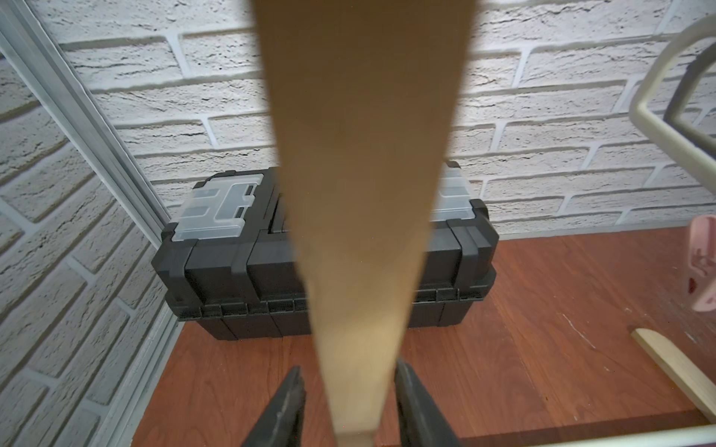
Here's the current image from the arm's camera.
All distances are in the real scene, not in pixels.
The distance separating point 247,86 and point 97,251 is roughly 32 centimeters.
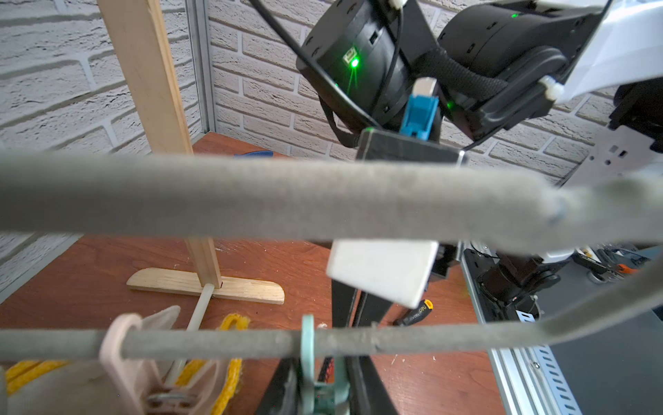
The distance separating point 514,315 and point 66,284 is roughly 76 centimeters.
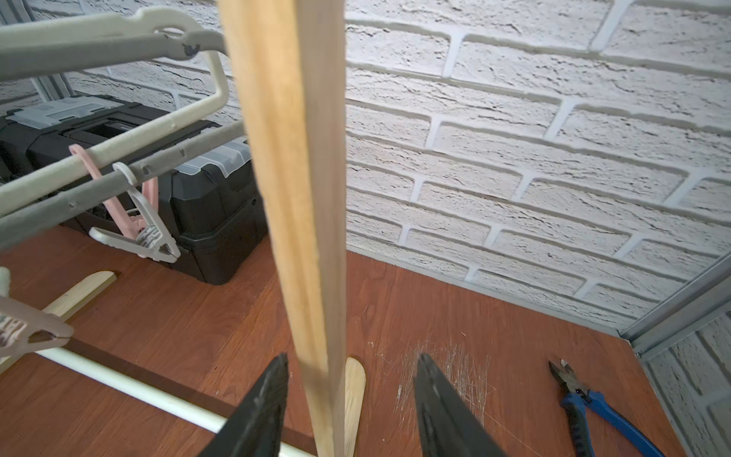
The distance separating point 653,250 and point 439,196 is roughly 31 centimeters.
